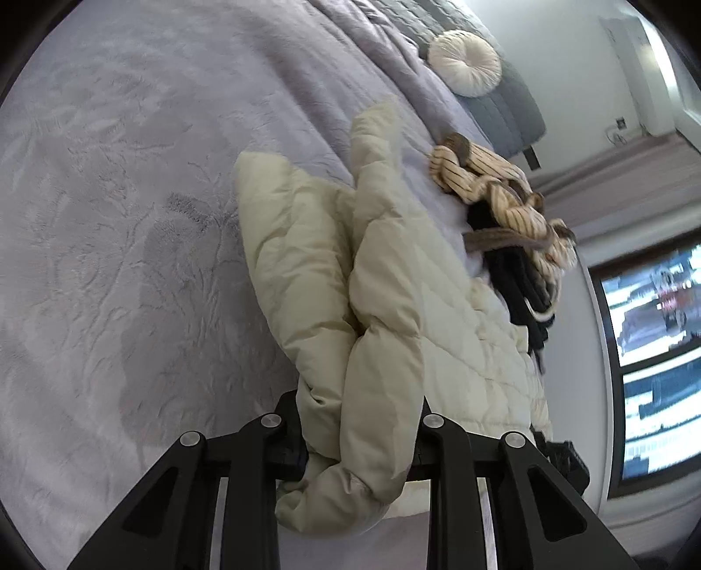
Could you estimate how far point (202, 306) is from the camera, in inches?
5.8
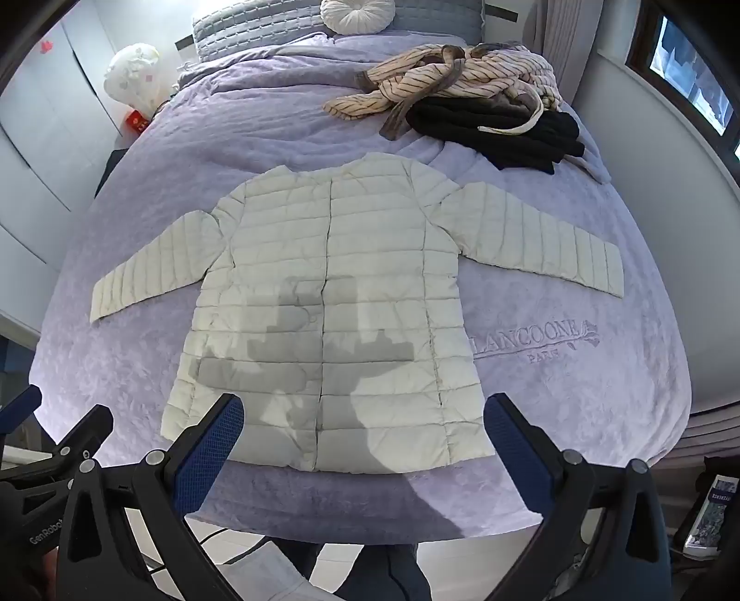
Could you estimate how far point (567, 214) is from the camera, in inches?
16.9
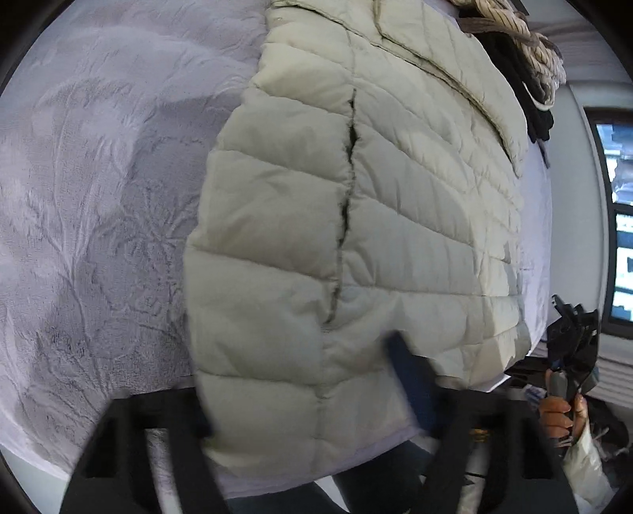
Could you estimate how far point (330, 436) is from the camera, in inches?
3.9
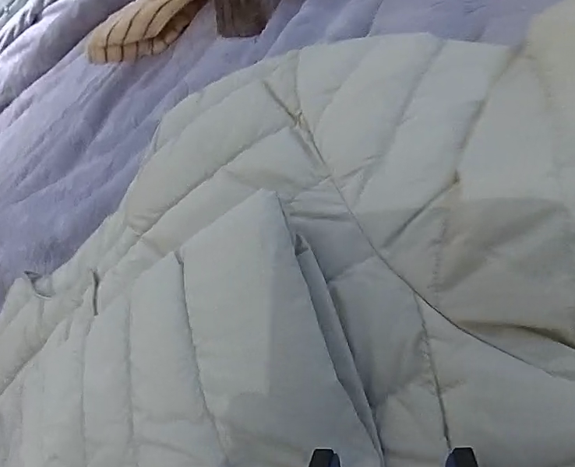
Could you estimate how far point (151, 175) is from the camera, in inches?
9.9
